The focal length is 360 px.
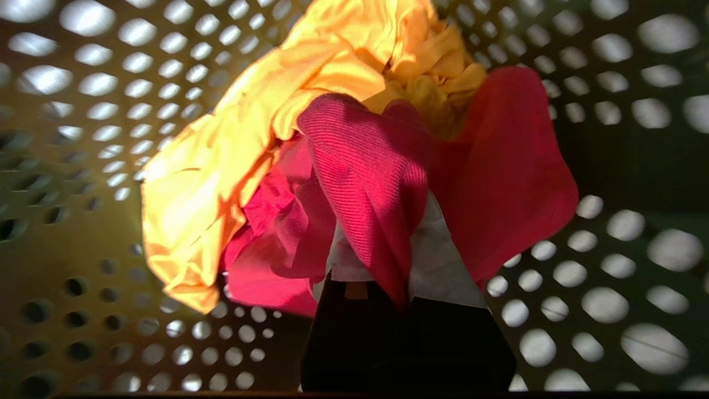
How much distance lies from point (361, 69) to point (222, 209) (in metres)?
0.17

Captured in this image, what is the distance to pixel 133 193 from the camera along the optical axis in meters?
0.32

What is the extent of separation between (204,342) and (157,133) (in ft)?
0.64

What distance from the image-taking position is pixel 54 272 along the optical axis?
0.26 meters

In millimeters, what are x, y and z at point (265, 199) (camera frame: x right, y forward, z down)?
(-79, 309, 0)

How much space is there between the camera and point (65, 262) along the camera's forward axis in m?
0.27

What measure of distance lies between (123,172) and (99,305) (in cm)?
11.0

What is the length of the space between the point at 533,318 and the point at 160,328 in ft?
0.99

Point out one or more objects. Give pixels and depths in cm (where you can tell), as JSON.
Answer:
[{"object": "yellow cloth", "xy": [221, 166], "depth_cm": 30.3}, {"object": "red cloth", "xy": [365, 183]}]

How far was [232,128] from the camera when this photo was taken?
0.30m

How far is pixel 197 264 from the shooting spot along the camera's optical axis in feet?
1.08

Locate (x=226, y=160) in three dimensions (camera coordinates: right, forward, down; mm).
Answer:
(-110, 301, -34)

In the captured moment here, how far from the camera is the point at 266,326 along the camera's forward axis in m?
0.38

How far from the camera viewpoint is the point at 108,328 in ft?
0.91

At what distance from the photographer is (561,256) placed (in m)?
0.23
